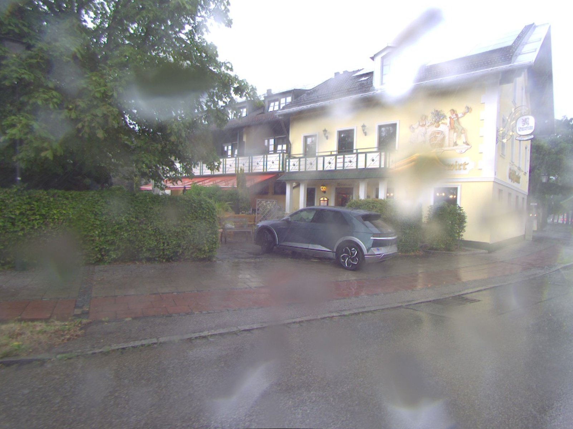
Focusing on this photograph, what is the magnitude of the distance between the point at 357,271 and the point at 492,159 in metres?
9.19

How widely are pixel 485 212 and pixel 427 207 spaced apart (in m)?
2.68

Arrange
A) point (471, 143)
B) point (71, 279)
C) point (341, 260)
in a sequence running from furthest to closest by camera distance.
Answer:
1. point (471, 143)
2. point (341, 260)
3. point (71, 279)

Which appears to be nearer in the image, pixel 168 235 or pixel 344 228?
pixel 168 235

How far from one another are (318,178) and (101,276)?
13.8 meters

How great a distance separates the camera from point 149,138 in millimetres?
8276

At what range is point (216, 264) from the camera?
881 cm

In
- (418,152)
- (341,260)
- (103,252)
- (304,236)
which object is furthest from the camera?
(418,152)

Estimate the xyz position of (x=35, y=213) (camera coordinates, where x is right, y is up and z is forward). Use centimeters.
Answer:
(-515, 2, 717)

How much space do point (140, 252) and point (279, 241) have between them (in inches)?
161

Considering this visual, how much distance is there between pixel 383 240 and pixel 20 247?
328 inches

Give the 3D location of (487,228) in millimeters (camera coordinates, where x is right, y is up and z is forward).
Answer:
(8136, -539, 14352)

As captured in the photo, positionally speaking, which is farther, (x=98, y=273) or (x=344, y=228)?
(x=344, y=228)

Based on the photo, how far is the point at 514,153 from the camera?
62.6ft

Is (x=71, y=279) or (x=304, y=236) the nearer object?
(x=71, y=279)

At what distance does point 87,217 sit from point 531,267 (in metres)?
12.2

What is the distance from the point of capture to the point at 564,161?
25778 mm

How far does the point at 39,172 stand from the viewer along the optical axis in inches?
388

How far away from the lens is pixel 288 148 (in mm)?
20788

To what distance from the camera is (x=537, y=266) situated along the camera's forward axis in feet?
36.1

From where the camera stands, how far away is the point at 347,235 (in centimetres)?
941

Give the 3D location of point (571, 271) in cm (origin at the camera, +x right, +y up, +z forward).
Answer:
(823, -157, 1025)

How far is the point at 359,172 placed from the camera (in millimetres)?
16317
